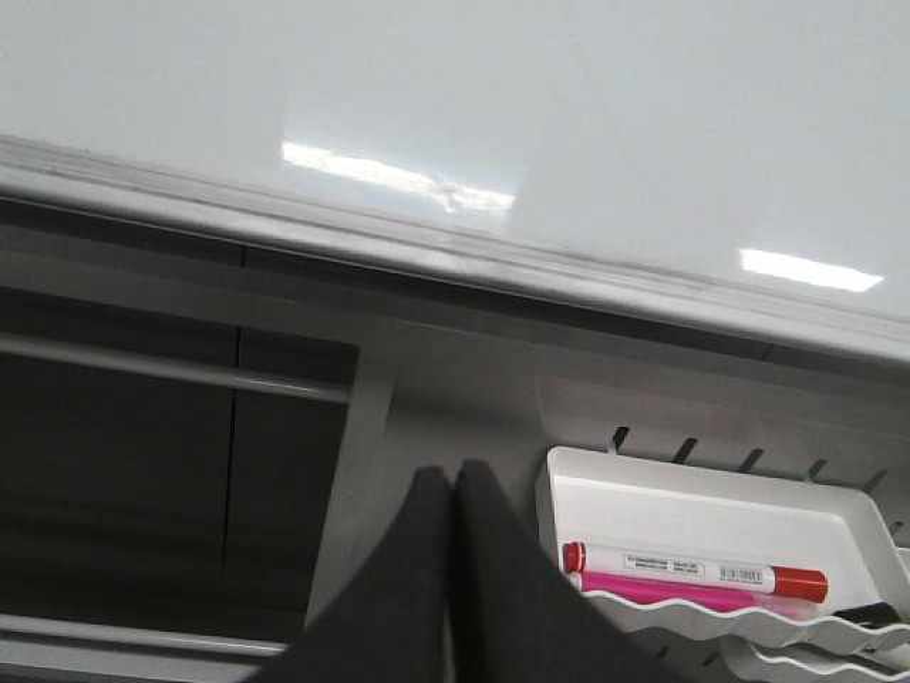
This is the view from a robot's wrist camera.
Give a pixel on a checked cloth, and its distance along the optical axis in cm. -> not in the image
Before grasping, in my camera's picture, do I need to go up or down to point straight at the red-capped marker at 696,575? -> down
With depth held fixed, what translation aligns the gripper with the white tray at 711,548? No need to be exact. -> right by 14cm, then down by 18cm
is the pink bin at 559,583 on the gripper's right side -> not in frame
